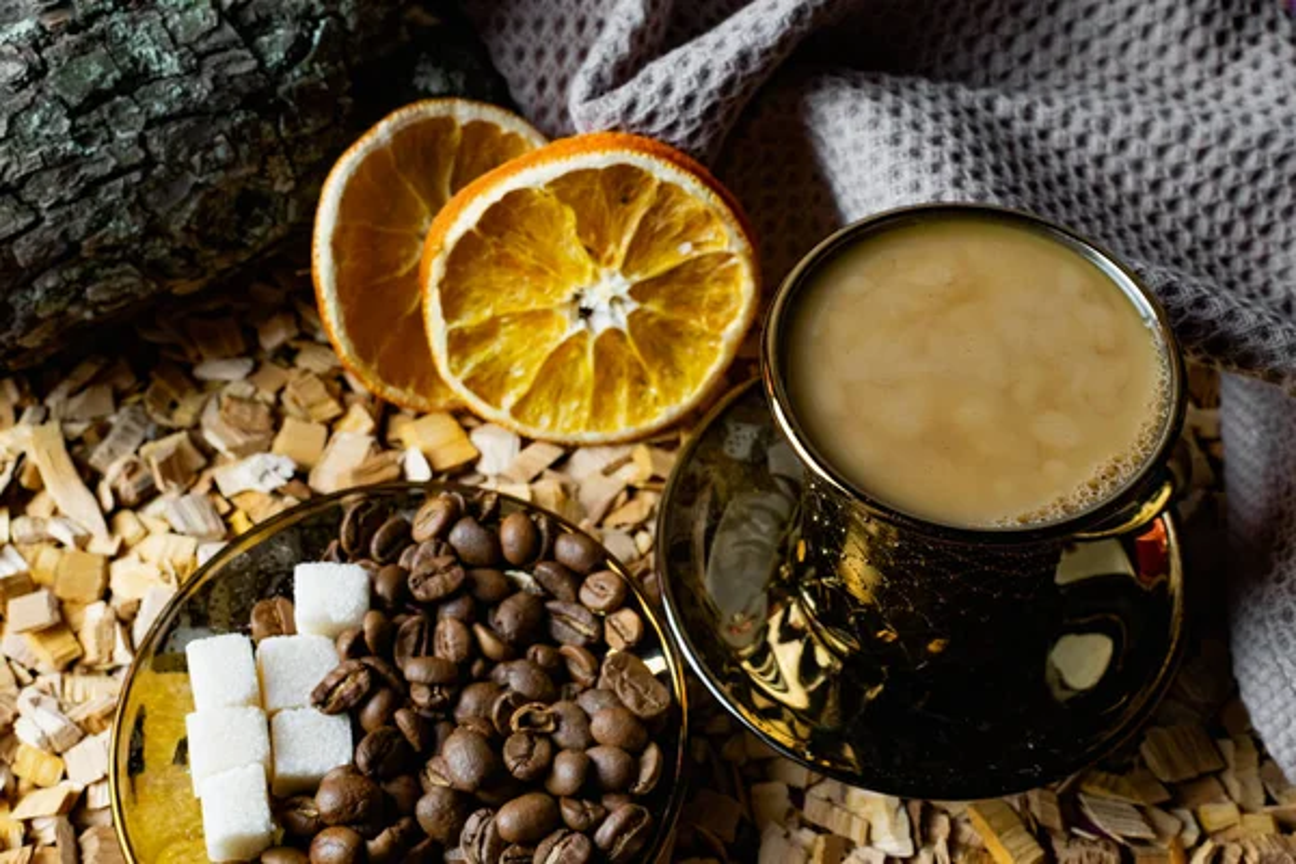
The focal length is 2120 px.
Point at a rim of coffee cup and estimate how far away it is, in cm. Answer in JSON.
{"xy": [1007, 219], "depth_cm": 40.0}
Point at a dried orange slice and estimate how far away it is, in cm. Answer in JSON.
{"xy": [590, 288], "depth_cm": 46.9}
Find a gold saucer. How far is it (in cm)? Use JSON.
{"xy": [878, 681], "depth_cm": 42.0}
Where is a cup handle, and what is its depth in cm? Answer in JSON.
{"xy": [1152, 500], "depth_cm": 39.2}
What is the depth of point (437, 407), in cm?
48.6
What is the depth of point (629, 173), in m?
0.450
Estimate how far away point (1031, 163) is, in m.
0.458
